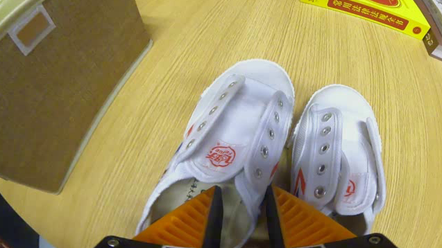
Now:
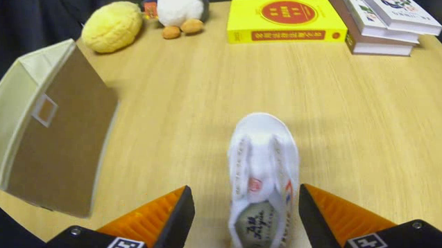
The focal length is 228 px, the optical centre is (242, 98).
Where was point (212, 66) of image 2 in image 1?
[278, 20]
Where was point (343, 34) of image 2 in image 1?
[424, 32]
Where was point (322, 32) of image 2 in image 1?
[404, 22]
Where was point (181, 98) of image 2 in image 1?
[231, 46]
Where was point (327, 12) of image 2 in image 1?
[410, 4]
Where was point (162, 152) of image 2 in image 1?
[189, 108]
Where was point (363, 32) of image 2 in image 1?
out of view
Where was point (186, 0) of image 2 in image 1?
out of view
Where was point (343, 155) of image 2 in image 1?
[413, 163]
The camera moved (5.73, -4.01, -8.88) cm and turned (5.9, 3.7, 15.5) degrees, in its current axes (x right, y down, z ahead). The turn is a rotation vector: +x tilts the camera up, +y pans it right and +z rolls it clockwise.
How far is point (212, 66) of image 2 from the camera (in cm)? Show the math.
In image 1: (278, 20)
Lens distortion: too large to triangulate
Depth ≈ 43.5 cm
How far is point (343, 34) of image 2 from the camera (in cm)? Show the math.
In image 1: (424, 32)
Lens distortion: too large to triangulate
Depth ≈ 44.1 cm
